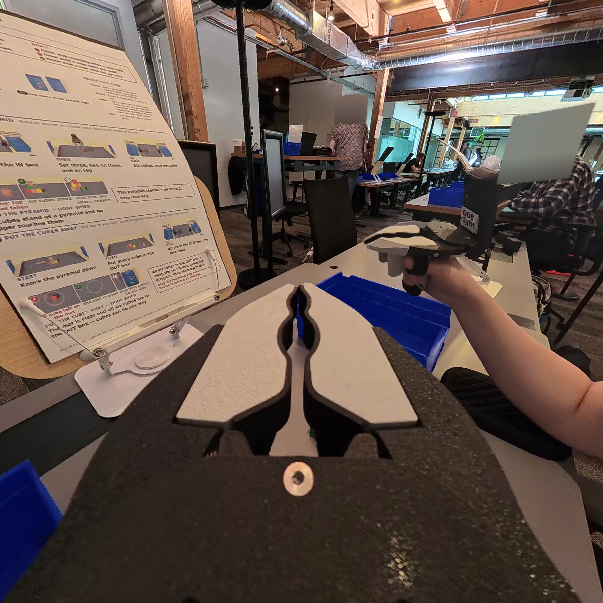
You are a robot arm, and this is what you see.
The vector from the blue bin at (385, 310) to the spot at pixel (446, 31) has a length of six hundred fifty-seven centimetres.
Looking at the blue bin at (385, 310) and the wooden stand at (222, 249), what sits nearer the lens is the wooden stand.
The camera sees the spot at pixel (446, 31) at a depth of four hundred forty-seven centimetres.
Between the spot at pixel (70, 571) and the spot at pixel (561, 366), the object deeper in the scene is the spot at pixel (561, 366).
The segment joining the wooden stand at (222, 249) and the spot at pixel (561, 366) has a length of fifty-nine centimetres.
